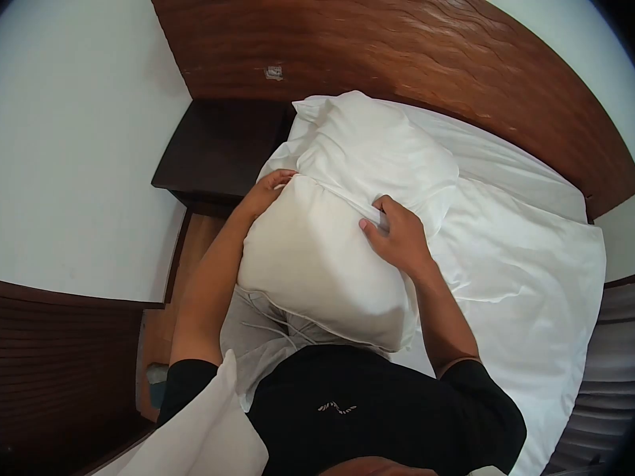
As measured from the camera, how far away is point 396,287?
411 mm

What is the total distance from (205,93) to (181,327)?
1085mm

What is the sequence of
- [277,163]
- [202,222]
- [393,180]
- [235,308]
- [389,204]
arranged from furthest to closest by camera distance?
1. [202,222]
2. [277,163]
3. [235,308]
4. [393,180]
5. [389,204]

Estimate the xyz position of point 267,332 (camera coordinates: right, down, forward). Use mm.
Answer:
(-118, 229, 554)

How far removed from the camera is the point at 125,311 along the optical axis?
104.3 cm

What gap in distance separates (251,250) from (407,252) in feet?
0.849

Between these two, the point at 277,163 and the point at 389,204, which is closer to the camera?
the point at 389,204

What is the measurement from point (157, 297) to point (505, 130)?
178.7cm

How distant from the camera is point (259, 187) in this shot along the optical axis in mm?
472

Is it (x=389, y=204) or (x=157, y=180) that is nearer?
(x=389, y=204)

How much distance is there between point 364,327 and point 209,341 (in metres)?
0.266

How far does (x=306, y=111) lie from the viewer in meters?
0.678

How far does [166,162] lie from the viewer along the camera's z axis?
87.7 centimetres

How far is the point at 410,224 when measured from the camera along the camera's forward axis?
0.365m

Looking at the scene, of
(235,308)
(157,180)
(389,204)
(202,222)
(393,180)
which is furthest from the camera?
(202,222)

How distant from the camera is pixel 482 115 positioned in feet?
2.519

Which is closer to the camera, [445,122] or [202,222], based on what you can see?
[445,122]

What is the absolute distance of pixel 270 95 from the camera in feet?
3.031

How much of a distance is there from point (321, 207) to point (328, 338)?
0.970 ft

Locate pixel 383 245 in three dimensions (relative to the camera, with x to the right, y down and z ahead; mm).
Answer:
(104, 11, 372)

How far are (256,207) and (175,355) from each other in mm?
298

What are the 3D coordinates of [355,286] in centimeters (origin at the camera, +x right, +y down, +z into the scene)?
(6.3, 7.9, 39.0)

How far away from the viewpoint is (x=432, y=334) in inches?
14.46
